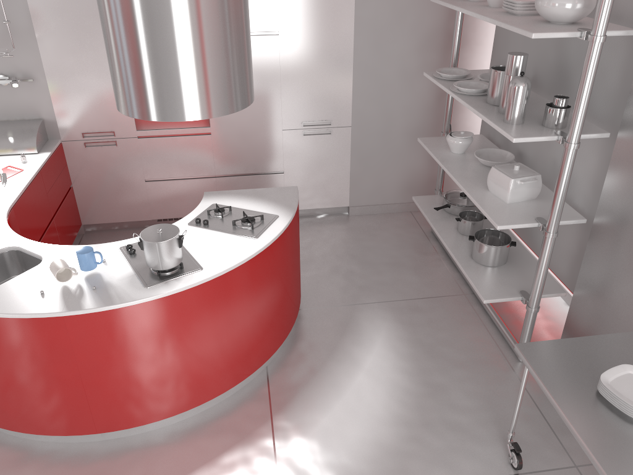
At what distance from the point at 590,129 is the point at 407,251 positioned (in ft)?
6.40

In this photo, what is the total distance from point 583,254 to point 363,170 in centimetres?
219

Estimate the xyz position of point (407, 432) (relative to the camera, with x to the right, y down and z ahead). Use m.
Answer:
(0.49, 1.05, 2.97)

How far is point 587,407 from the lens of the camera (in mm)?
2218

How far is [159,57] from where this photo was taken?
222cm

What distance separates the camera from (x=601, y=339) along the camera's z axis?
2578mm

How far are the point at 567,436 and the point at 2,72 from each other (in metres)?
4.54

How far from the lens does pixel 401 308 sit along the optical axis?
12.9 feet

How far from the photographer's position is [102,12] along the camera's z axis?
2249 mm

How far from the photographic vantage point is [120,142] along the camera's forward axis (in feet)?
14.8

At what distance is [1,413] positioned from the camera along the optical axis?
2.81 meters

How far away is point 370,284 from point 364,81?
170 cm

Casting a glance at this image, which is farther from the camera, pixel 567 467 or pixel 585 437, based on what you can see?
pixel 567 467

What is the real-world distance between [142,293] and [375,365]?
1543mm

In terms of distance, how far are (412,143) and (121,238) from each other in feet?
8.88

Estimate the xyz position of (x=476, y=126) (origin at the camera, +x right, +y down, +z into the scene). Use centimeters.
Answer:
(144, -100, 492)

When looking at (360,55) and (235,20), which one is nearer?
(235,20)

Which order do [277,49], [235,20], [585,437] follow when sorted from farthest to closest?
[277,49] > [235,20] > [585,437]

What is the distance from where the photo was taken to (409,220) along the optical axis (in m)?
5.08

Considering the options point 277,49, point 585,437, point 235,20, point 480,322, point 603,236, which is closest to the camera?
point 585,437

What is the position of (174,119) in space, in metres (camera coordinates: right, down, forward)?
(-0.61, -0.51, 2.35)

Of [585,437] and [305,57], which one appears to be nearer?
[585,437]

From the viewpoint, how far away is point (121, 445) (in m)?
2.89
